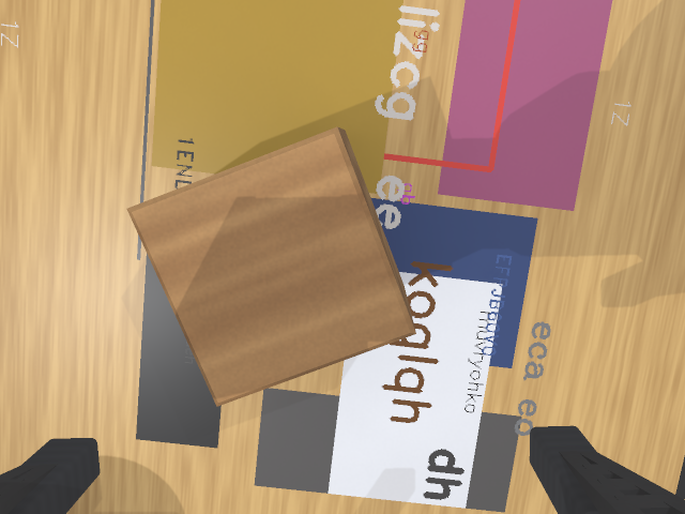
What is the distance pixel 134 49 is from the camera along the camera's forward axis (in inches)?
6.06

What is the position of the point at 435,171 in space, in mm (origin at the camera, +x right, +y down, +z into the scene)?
(24, -22, 156)

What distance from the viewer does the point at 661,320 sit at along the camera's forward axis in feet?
0.529

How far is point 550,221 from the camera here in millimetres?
158

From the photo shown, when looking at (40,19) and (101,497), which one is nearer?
(40,19)

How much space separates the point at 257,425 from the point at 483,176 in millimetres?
90

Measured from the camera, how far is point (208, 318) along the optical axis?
0.121 metres

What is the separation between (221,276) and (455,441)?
8.8 cm

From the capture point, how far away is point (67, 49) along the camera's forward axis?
0.155m

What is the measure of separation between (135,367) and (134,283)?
2.3 cm

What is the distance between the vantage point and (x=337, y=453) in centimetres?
17.2

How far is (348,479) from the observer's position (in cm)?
17.3

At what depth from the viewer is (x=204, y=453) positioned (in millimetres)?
173

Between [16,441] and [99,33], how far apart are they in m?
0.111

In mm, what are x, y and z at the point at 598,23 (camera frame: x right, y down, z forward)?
(62, -57, 148)
